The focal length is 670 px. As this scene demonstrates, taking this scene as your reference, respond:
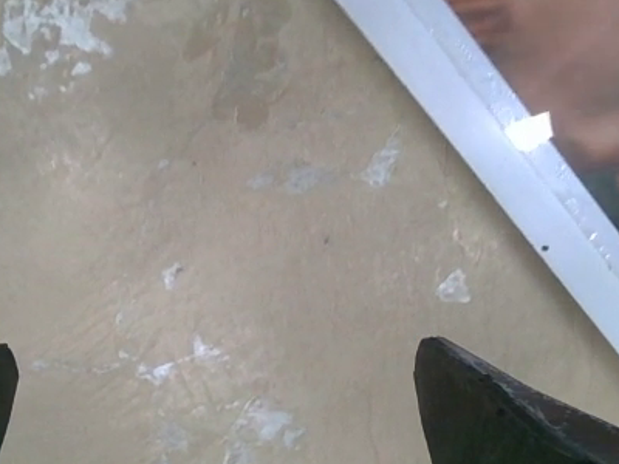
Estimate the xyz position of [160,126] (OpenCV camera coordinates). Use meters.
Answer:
(-0.065, -0.046, 0.283)

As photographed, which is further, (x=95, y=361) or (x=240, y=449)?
(x=240, y=449)

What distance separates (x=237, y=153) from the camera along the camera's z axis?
291 millimetres

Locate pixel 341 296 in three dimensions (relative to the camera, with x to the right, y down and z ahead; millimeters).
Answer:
(14, 30, 314)

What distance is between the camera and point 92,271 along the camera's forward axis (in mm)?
294

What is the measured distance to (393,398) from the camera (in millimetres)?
331

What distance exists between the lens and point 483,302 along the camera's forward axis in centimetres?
32.5

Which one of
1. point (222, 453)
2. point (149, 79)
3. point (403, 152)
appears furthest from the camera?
point (222, 453)

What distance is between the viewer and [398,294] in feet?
1.04

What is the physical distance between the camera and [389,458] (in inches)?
13.33

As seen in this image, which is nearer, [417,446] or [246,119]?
[246,119]

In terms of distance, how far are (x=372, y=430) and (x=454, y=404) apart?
21.9 centimetres

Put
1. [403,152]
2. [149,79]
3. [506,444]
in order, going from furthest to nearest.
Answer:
[403,152], [149,79], [506,444]

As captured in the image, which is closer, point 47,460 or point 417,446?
point 47,460

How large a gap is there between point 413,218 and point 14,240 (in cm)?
18.0

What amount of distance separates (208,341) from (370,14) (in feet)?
0.53

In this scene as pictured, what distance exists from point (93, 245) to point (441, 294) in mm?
163

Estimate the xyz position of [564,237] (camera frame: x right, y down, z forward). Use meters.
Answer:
(0.116, 0.003, 0.318)

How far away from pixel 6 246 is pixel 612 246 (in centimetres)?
27.8

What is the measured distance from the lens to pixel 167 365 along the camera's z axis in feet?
1.02

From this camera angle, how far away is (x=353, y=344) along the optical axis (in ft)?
1.05

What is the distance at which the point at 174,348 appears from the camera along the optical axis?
308 millimetres

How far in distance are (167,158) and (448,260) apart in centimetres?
13.7
